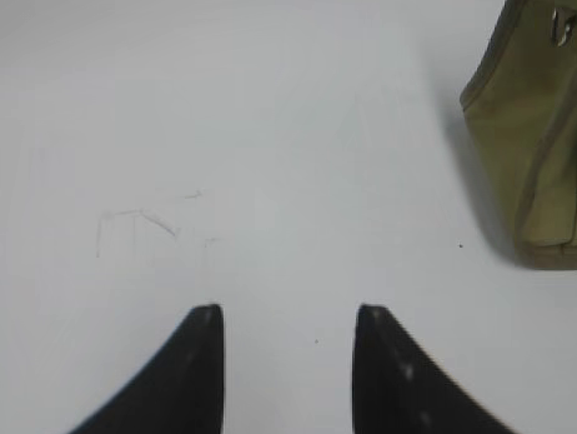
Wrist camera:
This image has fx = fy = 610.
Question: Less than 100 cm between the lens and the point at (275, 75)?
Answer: yes

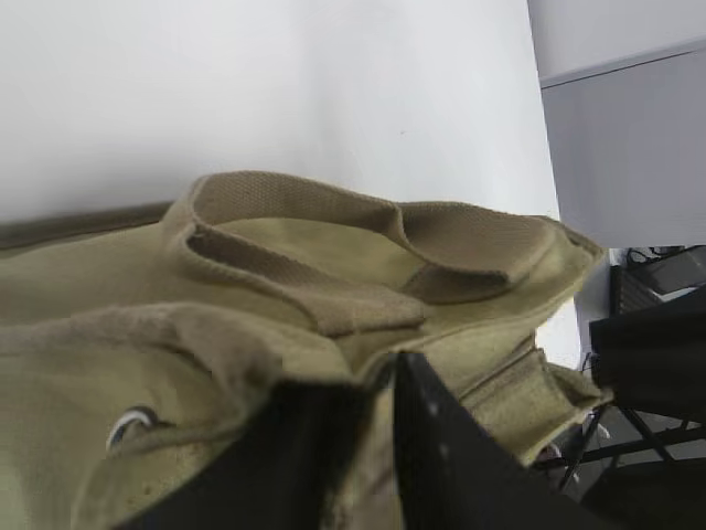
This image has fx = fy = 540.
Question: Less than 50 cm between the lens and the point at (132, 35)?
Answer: yes

